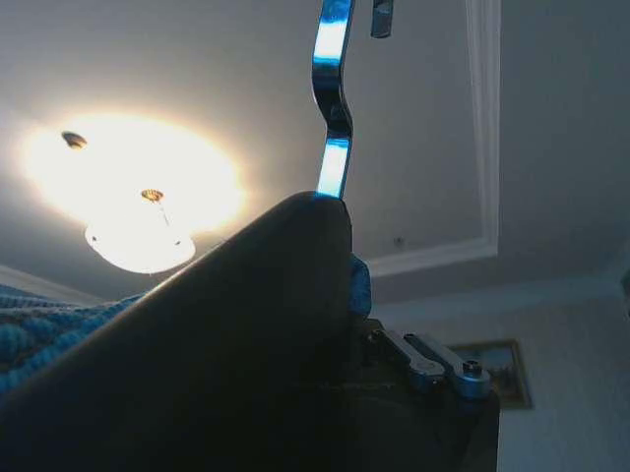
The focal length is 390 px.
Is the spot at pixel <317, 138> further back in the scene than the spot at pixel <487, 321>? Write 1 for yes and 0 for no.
0
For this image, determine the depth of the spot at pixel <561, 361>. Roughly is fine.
4.6 metres.
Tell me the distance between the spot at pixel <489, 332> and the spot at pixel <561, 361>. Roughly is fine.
0.8 metres.
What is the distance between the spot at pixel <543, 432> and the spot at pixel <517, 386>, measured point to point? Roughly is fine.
0.5 metres.
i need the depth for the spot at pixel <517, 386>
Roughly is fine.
4.7 metres.
